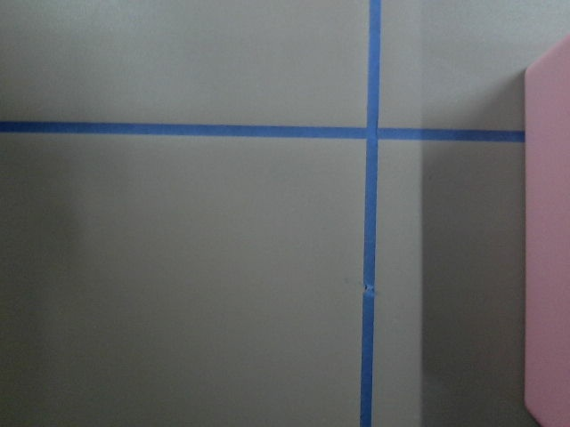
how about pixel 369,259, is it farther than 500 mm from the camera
no

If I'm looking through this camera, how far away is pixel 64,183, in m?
0.361 m

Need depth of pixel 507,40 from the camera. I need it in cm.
35.0 cm

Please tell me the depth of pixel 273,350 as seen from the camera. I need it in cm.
35.9 cm

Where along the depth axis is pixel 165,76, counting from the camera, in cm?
35.8 cm

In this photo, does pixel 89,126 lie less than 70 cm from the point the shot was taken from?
yes

